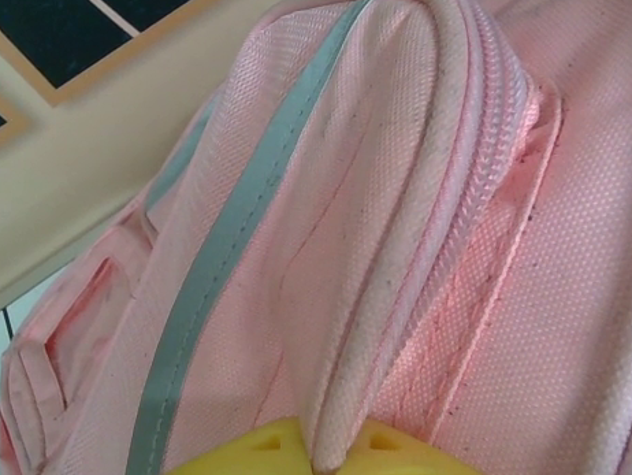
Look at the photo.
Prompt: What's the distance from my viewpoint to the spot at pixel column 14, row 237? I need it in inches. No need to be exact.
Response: 18 inches

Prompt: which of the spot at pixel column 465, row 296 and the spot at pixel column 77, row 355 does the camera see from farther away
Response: the spot at pixel column 77, row 355

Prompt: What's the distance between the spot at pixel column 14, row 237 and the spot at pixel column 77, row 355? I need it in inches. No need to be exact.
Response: 7 inches

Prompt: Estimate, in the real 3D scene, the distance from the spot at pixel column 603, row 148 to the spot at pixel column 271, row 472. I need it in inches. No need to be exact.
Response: 3 inches

